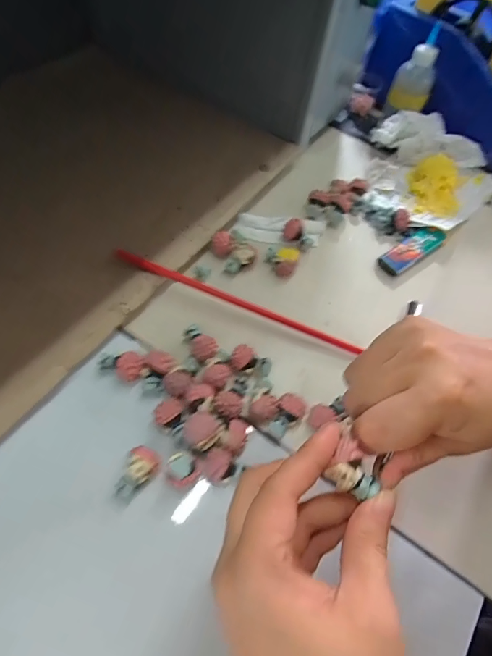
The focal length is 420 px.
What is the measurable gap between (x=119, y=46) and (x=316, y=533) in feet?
1.839

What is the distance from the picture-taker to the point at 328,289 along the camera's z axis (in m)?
0.353

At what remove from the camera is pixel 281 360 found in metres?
0.317

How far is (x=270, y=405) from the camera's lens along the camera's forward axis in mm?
273

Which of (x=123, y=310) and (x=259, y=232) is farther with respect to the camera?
(x=259, y=232)

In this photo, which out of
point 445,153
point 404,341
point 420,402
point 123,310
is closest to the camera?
point 420,402

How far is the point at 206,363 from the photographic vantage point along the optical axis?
0.954ft

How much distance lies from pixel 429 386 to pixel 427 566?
137 millimetres

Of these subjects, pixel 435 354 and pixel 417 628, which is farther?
pixel 417 628

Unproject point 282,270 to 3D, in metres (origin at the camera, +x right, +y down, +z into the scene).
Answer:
(0.030, -0.048, 0.345)

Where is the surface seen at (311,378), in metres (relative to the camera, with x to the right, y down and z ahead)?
(0.049, 0.038, 0.311)

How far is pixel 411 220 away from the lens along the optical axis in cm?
39.2

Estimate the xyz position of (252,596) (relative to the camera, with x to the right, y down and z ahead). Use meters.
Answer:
(0.002, 0.090, 0.139)

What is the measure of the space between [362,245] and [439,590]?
10.57 inches

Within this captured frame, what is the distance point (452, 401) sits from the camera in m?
0.178

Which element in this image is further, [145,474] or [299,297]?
[299,297]

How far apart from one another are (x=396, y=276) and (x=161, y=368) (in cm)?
21.6

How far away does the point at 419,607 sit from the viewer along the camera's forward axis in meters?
0.238

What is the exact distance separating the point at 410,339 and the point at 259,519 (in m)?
0.109

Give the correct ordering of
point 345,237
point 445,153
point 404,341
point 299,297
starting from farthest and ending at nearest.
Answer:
point 445,153
point 345,237
point 299,297
point 404,341

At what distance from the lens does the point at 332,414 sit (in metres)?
0.276

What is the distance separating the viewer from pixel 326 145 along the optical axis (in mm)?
454
